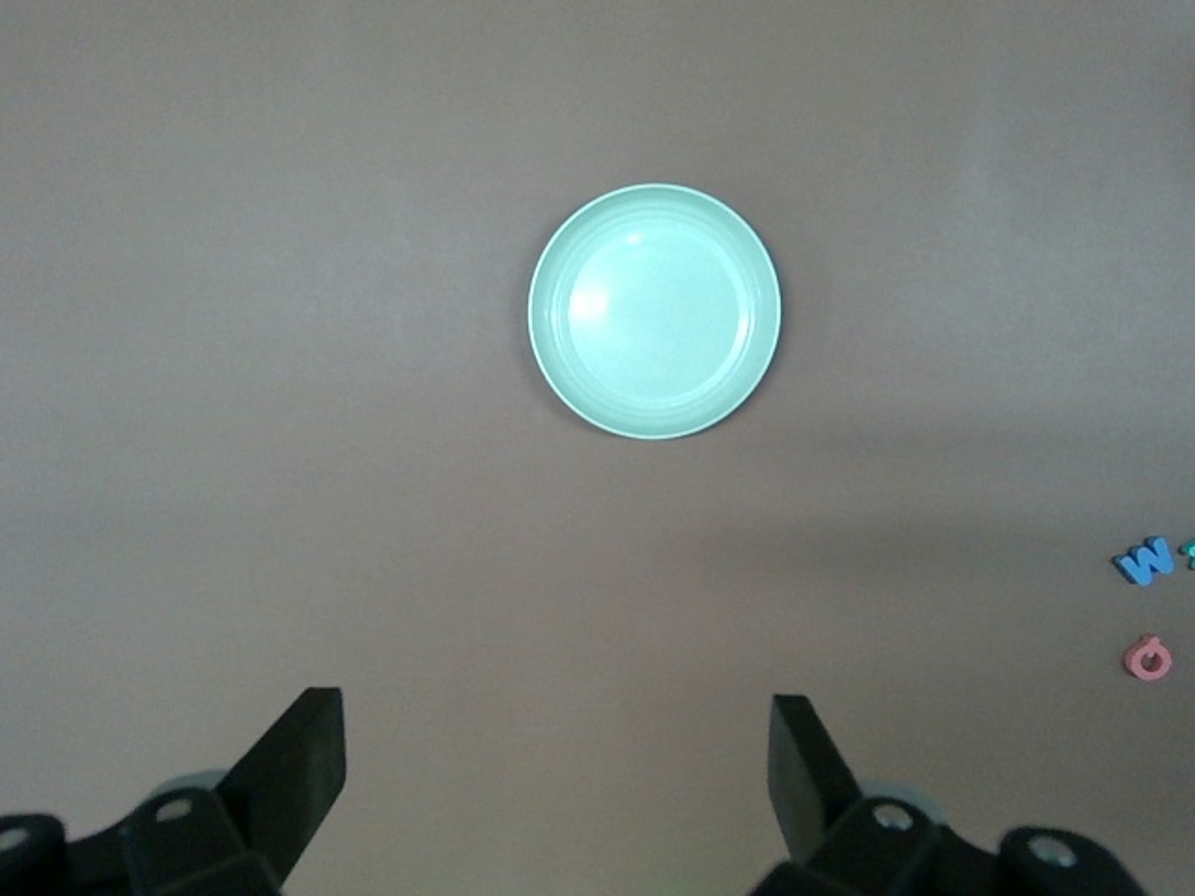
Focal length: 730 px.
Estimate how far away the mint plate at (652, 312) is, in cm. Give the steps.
Real span ≈ 20.0 cm
Edge pixels: (654, 185), (654, 439)
Apparent span = 439 - 185 = 254 px
Distance = focal length · real span / apparent span = 730 · 20.0 / 254 = 57.5 cm
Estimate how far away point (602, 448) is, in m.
0.617
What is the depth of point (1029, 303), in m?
0.584
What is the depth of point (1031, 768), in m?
0.641
